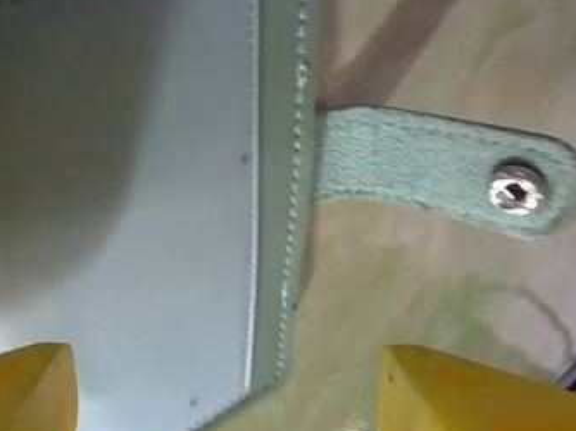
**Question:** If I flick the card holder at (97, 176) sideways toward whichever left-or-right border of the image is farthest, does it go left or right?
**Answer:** right

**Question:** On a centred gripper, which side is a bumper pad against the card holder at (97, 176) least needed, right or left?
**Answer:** right

